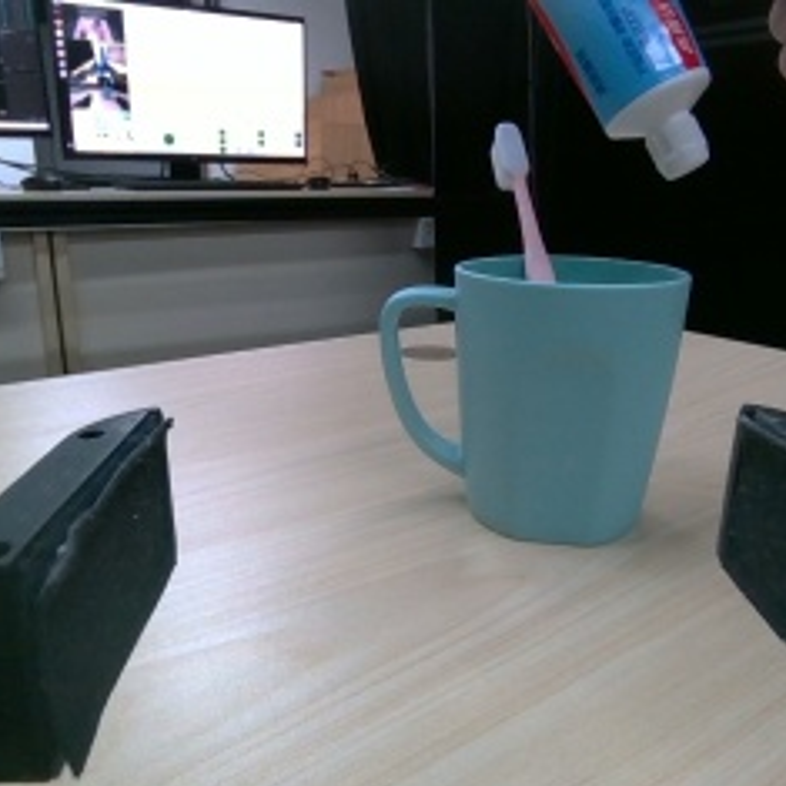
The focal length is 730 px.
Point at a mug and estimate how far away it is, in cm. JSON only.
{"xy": [556, 393], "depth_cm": 25.3}
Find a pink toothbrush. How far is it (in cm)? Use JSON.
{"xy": [523, 202], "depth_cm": 31.9}
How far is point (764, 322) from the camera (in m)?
1.224
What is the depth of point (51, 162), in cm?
167.7
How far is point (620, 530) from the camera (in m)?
0.281
